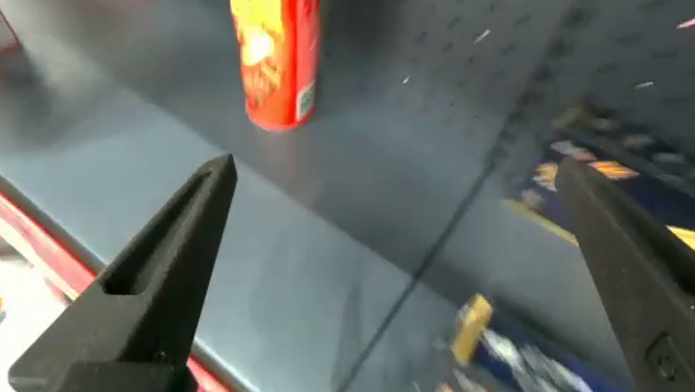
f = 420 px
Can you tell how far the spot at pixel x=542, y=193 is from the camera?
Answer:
35.8 cm.
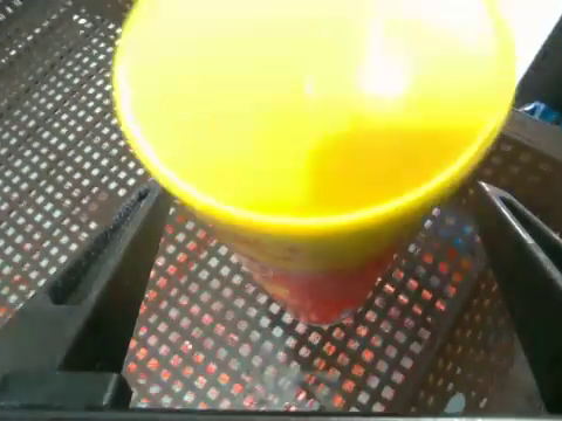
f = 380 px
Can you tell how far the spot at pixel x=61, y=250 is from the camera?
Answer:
28.6 cm.
